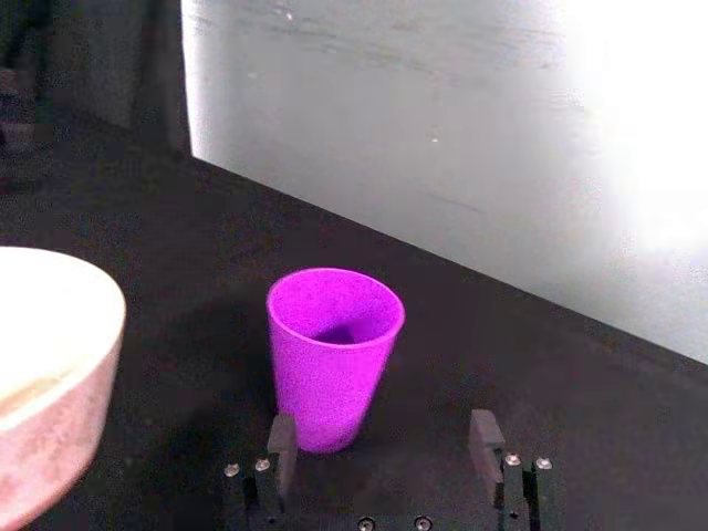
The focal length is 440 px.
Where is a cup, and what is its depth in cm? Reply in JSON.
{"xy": [331, 354], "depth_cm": 19.2}
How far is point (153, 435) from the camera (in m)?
0.235
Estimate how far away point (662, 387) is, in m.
0.325
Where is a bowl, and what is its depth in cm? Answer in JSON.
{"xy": [45, 365], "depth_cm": 23.3}
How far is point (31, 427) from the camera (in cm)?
14.9
